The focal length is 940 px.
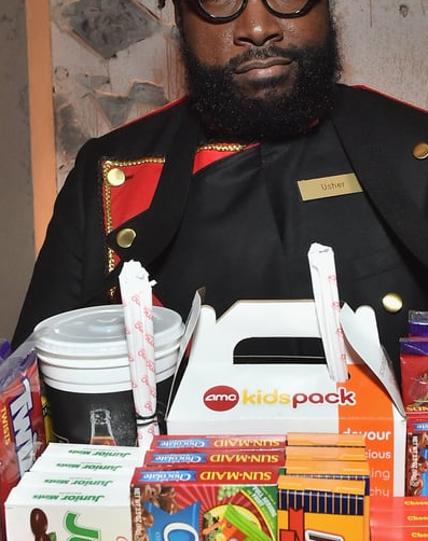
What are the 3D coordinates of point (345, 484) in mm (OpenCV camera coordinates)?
(100, 163, 709)

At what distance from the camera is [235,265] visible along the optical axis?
1.48 m

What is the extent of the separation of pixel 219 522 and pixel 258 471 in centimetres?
5

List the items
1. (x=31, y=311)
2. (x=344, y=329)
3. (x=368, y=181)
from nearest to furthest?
(x=344, y=329) → (x=368, y=181) → (x=31, y=311)

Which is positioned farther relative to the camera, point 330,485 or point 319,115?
point 319,115

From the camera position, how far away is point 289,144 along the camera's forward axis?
152cm

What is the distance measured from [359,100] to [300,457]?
0.90m

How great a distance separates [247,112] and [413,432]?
73 cm

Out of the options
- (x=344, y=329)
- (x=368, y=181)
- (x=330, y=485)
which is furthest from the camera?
(x=368, y=181)

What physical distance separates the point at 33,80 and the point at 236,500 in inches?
82.8

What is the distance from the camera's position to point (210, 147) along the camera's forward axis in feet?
5.03

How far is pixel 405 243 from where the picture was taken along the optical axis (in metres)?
1.14

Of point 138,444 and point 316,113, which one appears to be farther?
point 316,113

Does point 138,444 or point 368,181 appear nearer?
point 138,444

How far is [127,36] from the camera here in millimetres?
2636

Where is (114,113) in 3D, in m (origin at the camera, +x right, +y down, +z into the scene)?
(-0.27, -0.44, 2.67)

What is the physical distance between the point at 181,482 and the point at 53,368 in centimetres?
19

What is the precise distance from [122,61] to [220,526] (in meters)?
2.10

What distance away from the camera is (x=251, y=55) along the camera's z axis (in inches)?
53.6

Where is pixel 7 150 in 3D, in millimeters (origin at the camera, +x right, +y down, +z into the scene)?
(-555, -322, 2602)

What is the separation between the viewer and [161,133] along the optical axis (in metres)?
1.58

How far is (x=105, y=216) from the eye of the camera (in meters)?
1.49

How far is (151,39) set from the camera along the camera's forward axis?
2.63m
